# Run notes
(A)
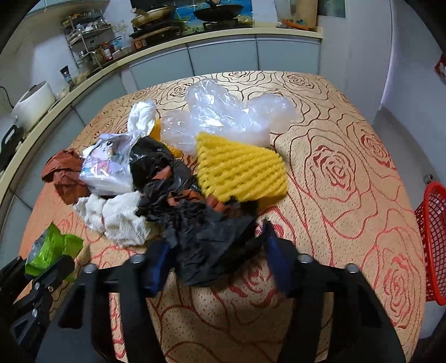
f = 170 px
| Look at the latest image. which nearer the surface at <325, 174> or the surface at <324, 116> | The surface at <325, 174>. |
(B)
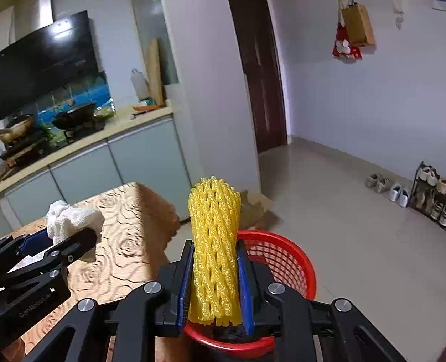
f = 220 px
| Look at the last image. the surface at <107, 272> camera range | 30.8 cm. |
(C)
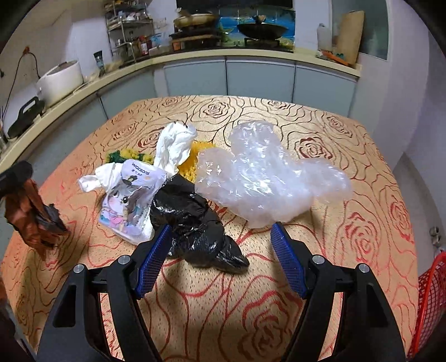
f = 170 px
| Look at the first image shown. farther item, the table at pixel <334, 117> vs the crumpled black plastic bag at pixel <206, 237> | The table. |
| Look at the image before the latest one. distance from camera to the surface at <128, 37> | 126.9 cm. |
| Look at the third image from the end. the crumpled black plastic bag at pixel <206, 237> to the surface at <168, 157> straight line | 8.3 cm. |
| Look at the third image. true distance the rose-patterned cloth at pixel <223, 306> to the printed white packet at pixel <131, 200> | 11.0 cm. |
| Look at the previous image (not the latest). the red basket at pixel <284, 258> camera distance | 33.2 cm. |
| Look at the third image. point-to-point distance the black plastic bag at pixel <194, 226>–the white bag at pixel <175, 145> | 8.3 cm. |
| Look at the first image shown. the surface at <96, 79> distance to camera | 54.3 cm. |
